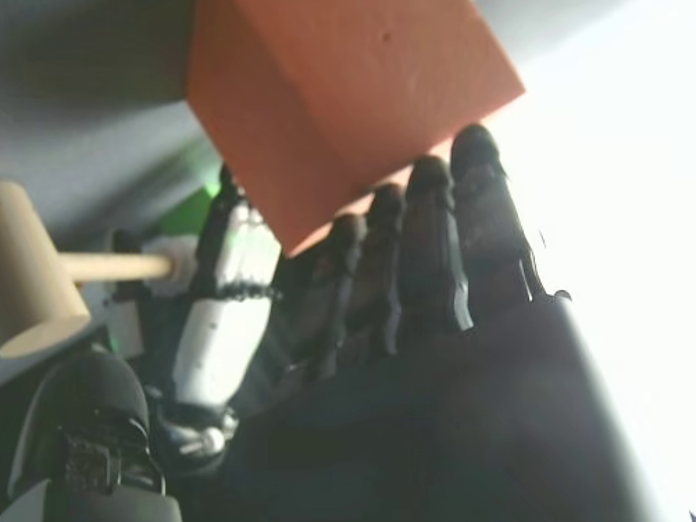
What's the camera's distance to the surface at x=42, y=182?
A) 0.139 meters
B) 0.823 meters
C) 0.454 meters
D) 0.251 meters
D
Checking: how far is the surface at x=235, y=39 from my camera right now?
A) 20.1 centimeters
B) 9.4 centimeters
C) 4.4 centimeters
A
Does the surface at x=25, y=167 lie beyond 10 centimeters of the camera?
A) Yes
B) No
A
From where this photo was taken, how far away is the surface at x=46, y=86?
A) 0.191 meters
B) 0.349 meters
A
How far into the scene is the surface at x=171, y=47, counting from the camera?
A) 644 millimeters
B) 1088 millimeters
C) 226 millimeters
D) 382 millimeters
C
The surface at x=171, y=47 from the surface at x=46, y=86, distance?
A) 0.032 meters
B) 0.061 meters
B
